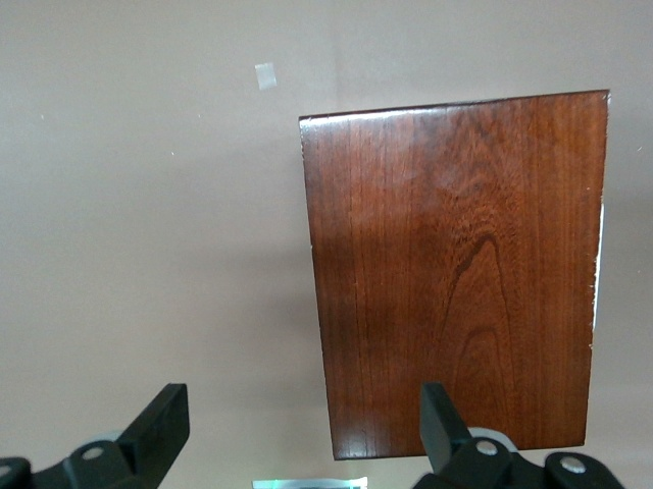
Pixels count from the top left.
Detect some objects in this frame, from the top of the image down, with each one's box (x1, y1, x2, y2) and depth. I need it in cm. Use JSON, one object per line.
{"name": "white tape piece", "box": [255, 62, 278, 91], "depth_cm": 51.8}
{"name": "brown wooden box", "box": [300, 91, 608, 459], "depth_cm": 35.0}

